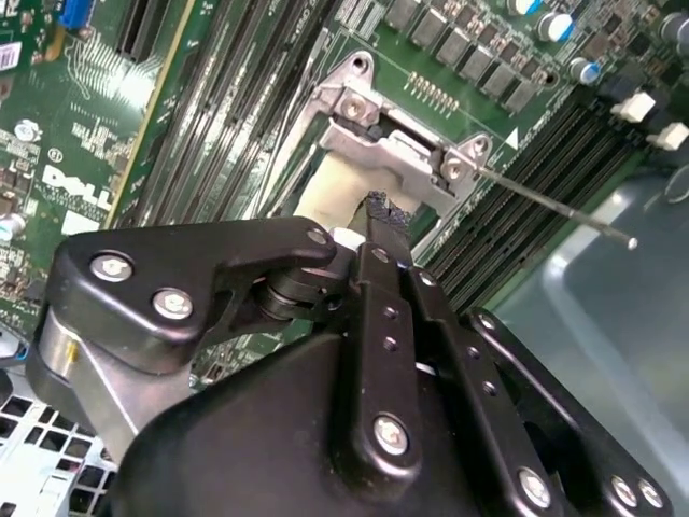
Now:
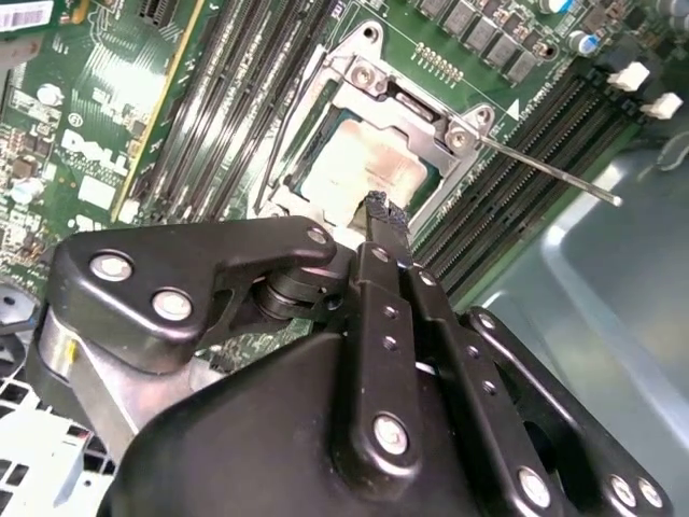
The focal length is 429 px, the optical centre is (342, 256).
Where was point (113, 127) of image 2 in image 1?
[95, 162]
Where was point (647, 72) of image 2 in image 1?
[653, 102]
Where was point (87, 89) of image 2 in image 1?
[66, 124]
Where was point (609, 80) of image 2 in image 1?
[613, 110]
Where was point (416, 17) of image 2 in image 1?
[407, 47]
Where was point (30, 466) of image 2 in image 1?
[17, 504]
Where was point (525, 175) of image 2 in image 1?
[526, 204]
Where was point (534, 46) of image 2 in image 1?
[533, 75]
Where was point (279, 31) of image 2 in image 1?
[264, 63]
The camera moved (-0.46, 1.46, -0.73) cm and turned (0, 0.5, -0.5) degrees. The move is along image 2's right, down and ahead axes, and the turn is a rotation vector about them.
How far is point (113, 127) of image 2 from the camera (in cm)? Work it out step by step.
Same point in image 1: (95, 162)
Lens distortion: small
Without the rotation = (95, 162) rotated by (0, -0.5, 0.5) degrees = (91, 159)
Parallax in y = 159 - 127 = 32 px
Pixels from centre = 159 - 256 = -97 px
Depth = (focal length * move down - pixels from centre * move ahead) / parallax = (429 * 1.46 - (-97) * (-0.73)) / 32 = (626.34 - 70.81) / 32 = 555.53 / 32 = 17.4 cm
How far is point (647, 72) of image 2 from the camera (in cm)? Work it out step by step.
Same point in image 1: (653, 102)
Lens distortion: small
Without the rotation = (653, 102) rotated by (0, -0.5, 0.5) degrees = (649, 106)
Parallax in y = 106 - 72 = 34 px
Pixels from centre = 106 - 256 = -150 px
Depth = (focal length * move down - pixels from centre * move ahead) / parallax = (429 * 1.46 - (-150) * (-0.73)) / 34 = (626.34 - 109.5) / 34 = 516.84 / 34 = 15.2 cm
